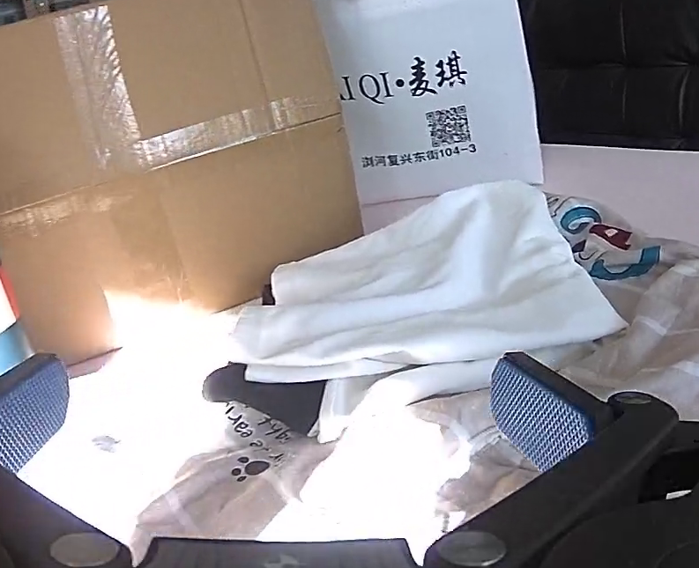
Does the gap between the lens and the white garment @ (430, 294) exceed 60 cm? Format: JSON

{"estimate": false}

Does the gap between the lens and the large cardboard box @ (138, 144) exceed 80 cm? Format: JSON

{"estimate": false}

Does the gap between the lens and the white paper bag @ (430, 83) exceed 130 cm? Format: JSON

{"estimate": false}

